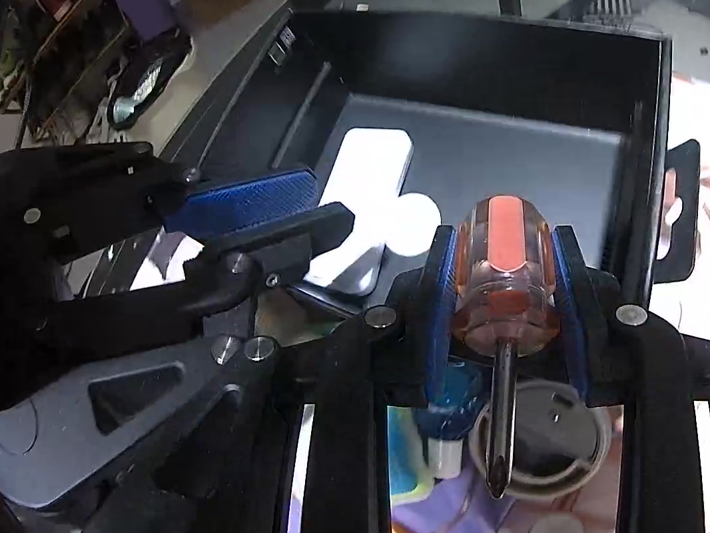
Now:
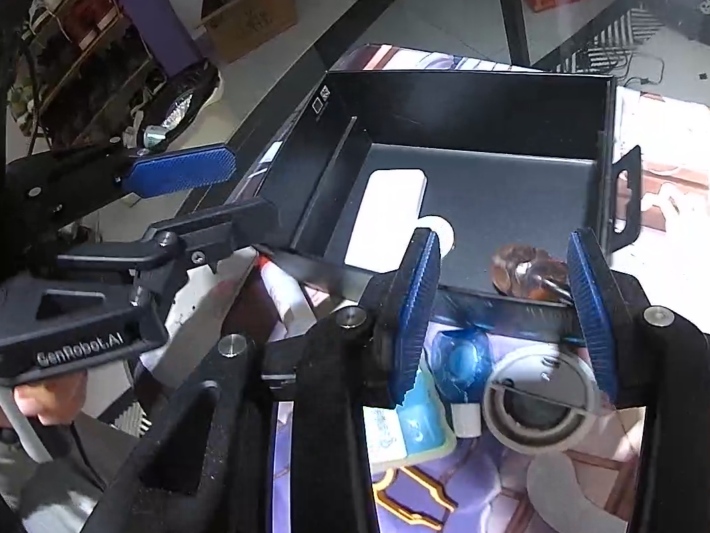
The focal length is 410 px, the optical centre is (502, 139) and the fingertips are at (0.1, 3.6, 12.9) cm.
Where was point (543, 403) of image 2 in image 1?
[545, 447]
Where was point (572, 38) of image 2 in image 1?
[569, 3]
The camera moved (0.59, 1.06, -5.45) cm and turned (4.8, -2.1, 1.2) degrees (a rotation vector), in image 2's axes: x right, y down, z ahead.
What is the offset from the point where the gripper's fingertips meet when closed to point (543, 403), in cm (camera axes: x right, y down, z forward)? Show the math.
In image 1: (545, 447)
Lens distortion: too large to triangulate
Depth by eye ≈ 15.6 cm
Right of the camera ≈ 1.8 cm
Down from the camera ≈ 11.8 cm
Offset = (right, down, depth) − fingertips = (1.8, 11.8, 15.6) − (0.1, 3.6, 12.9) = (1.7, 8.2, 2.7) cm
If I closed now, would that point be between the fingertips? no
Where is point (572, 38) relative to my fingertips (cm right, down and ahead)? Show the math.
In image 1: (569, 3)
Lens distortion: small
Without the rotation = (569, 3) rotated by (-4.8, 2.1, -1.2) degrees = (580, 38)
Parallax in x = 580 − 572 = 8 px, too small to triangulate
Depth by eye ≈ 34.2 cm
Right of the camera ≈ 6.0 cm
Down from the camera ≈ -8.7 cm
Offset = (right, down, depth) − fingertips = (6.0, -8.7, 34.2) − (0.1, 3.6, 12.9) = (5.9, -12.3, 21.3) cm
If I closed now, would that point be between the fingertips? no
